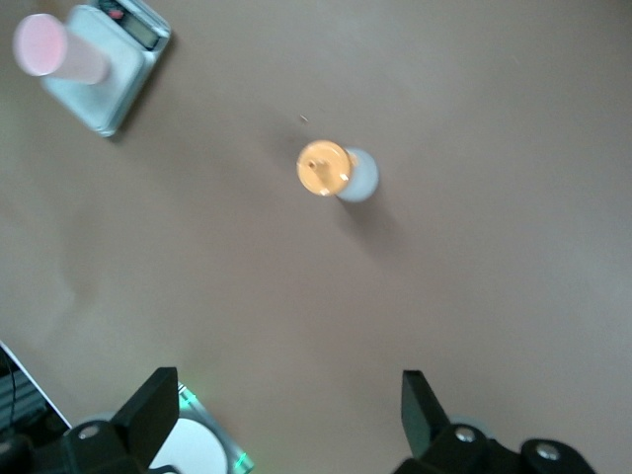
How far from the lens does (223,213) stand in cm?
59.1

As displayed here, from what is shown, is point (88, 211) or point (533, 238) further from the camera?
point (88, 211)

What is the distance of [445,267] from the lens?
1.676 ft

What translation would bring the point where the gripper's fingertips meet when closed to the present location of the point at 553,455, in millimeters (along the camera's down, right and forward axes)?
(-7, 68, -72)

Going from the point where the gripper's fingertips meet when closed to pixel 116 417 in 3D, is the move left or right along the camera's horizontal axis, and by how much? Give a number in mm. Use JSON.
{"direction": "left", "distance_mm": 51}

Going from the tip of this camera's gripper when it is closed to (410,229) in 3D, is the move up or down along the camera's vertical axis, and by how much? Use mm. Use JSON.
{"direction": "up", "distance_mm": 72}

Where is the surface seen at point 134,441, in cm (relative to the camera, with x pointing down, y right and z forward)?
(6.2, -5.6, 11.5)

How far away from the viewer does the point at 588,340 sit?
474 millimetres

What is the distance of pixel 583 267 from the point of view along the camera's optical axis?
1.531ft

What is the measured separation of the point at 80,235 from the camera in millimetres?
674

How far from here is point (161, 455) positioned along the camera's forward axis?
589mm

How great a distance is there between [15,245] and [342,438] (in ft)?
2.272

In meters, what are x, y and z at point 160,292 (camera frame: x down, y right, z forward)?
(0.091, -0.266, 0.641)

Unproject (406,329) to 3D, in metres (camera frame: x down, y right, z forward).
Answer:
(0.127, 0.123, 0.535)

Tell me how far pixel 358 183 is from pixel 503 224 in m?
0.200

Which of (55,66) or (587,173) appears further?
(55,66)

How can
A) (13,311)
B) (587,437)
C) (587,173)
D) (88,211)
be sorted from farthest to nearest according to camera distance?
(13,311)
(88,211)
(587,437)
(587,173)

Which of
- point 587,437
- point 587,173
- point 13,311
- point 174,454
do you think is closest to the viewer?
point 587,173

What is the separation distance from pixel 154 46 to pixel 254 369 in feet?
1.703

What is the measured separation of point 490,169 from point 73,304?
0.733 metres

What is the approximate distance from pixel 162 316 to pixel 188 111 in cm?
34.0

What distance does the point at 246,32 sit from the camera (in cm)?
54.8

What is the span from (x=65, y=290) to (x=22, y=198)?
189mm

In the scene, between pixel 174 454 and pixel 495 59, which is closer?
pixel 495 59

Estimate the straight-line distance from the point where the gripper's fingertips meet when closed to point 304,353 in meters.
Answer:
0.434

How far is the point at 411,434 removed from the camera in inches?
5.30

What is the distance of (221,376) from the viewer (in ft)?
2.059
